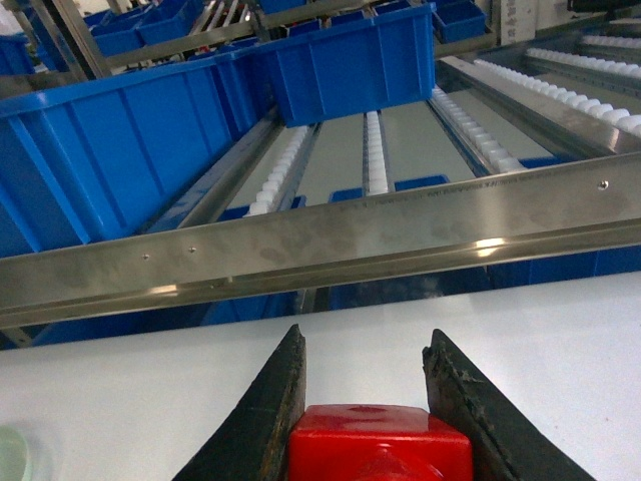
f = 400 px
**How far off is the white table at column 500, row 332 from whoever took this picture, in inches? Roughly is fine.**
The depth is 18 inches.

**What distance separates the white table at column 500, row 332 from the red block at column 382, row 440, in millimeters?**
That's roughly 428 millimeters.

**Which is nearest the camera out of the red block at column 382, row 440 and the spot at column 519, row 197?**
Should be the red block at column 382, row 440.

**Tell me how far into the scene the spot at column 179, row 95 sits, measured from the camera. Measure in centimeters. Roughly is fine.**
Looks like 63 centimeters.

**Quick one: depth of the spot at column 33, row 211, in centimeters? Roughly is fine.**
43 centimeters or so.

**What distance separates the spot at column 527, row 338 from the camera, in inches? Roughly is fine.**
It's about 17 inches away.

